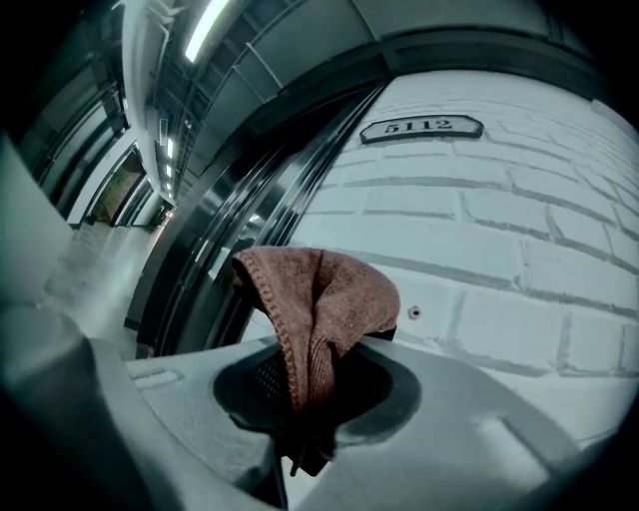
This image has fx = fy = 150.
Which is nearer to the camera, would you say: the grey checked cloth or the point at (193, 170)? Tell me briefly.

There isn't a grey checked cloth in this view.

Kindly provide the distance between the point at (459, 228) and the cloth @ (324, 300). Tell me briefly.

The point at (459, 228) and the cloth @ (324, 300) sit about 161 mm from each other.

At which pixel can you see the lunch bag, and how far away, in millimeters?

I'd need a view that shows the lunch bag, and this one doesn't.

